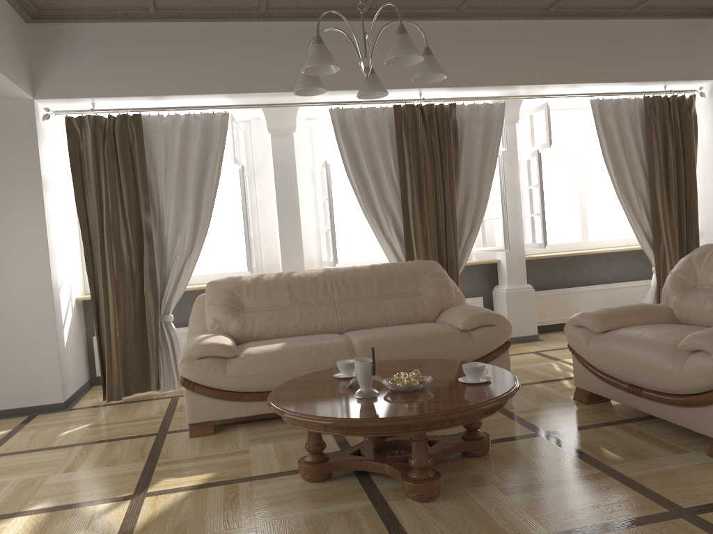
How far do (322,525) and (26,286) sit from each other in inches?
129

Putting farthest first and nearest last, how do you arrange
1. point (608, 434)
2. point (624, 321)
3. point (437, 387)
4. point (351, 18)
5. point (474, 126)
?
1. point (474, 126)
2. point (351, 18)
3. point (624, 321)
4. point (608, 434)
5. point (437, 387)

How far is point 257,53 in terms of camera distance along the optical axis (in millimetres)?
4827

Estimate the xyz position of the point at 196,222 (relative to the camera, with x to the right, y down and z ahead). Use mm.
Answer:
(-1290, -357, 4983)

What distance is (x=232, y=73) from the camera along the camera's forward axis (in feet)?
15.7

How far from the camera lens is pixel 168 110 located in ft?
15.9

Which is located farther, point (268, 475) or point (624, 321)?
point (624, 321)

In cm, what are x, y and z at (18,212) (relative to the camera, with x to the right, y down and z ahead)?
(-246, -40, 450)

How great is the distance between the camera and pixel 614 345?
3.31m

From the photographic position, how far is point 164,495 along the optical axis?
278cm

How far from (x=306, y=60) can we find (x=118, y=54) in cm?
266

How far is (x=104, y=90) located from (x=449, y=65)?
274 centimetres

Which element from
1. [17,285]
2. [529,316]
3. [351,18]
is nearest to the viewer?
[17,285]

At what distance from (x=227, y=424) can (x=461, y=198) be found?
2.81m

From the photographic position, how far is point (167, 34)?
4687 mm

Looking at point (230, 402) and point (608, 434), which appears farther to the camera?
point (230, 402)

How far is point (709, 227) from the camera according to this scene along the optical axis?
5900 mm

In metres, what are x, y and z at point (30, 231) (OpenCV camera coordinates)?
(-2.39, -0.26, 4.52)

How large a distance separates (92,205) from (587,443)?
150 inches

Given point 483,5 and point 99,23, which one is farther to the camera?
point 483,5

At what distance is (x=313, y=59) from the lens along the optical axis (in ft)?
8.42

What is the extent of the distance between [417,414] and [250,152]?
13.2 ft

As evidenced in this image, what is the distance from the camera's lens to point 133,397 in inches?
191
